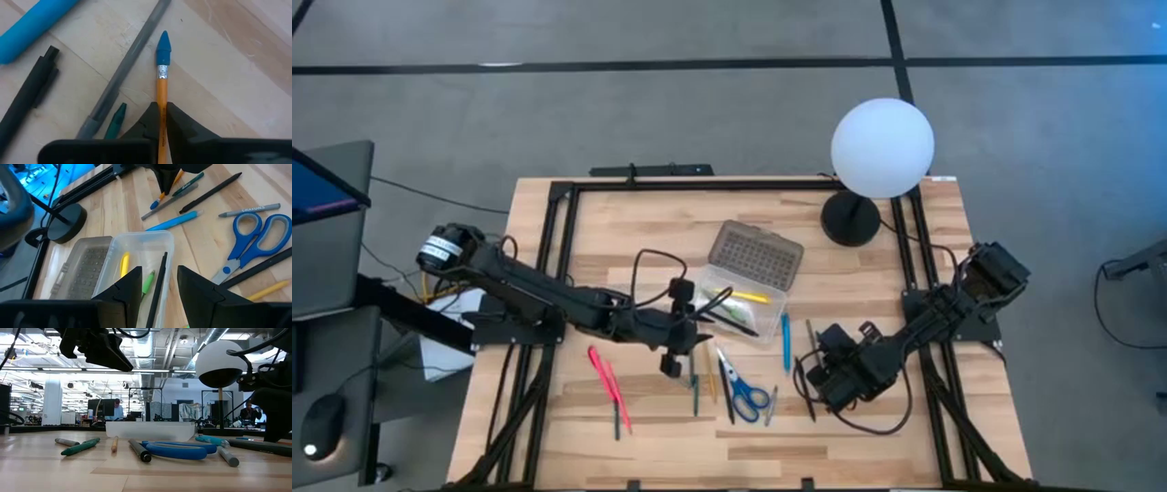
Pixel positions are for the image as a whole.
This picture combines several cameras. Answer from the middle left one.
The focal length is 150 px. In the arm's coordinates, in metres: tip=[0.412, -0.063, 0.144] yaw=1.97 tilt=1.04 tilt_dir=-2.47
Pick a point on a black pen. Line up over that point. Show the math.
Black pen: pixel (160, 283)
Where the gripper would land: (197, 313)
Gap right in the picture ~ -0.050 m
Gap up in the picture ~ 0.051 m
Picture right, in the arm's axes = (cos(yaw), sin(yaw)) = (cos(1.97), sin(1.97)) = (-0.389, 0.921)
Picture up, in the arm's axes = (-sin(yaw), cos(yaw)) = (-0.921, -0.389)
Move = gap right * picture right + gap up * picture up = -0.050 * (-0.389, 0.921) + 0.051 * (-0.921, -0.389) = (-0.028, -0.066) m
Target = tip + move = (0.412, -0.063) + (-0.028, -0.066) = (0.384, -0.129) m
Length of the move = sqrt((-0.028)**2 + (-0.066)**2) = 0.072 m
Lined up to begin with (within 0.02 m)? 0.072 >= 0.02, so no
